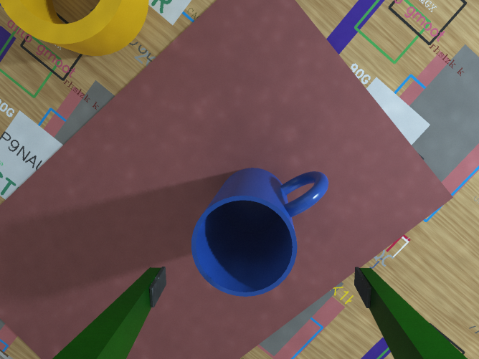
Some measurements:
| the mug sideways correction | 0.8 centimeters left. |
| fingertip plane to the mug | 15.2 centimeters. |
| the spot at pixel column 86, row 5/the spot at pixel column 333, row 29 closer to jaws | The spot at pixel column 333, row 29. |
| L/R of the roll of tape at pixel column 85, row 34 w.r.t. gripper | Left. |
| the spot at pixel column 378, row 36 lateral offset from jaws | 10.8 centimeters right. |
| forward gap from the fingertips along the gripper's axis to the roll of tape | 11.9 centimeters. |
